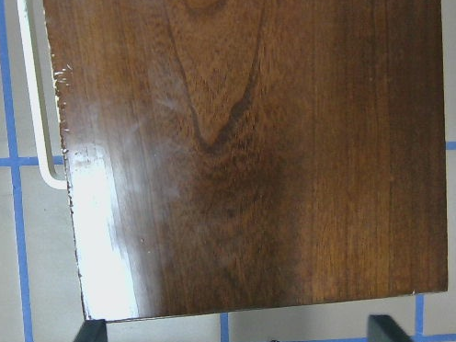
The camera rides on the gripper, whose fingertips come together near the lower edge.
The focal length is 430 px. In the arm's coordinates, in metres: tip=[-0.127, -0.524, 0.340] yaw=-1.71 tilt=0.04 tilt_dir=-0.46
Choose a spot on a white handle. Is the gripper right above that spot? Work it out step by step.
White handle: at (33, 89)
Where the gripper would land: (217, 241)
Offset right in the picture ≈ -0.143 m
Offset up in the picture ≈ 0.113 m
Picture right, in the arm's axes = (cos(yaw), sin(yaw)) = (cos(-1.71), sin(-1.71)) = (-0.139, -0.990)
Picture up, in the arm's axes = (-sin(yaw), cos(yaw)) = (0.990, -0.139)
Move = offset right * picture right + offset up * picture up = -0.143 * (-0.139, -0.990) + 0.113 * (0.990, -0.139) = (0.132, 0.126) m
Target = tip + move = (-0.127, -0.524) + (0.132, 0.126) = (0.005, -0.398) m
Length of the move = sqrt(0.132^2 + 0.126^2) = 0.182 m
Lined up (within 0.02 m)? 0.182 >= 0.02, so no
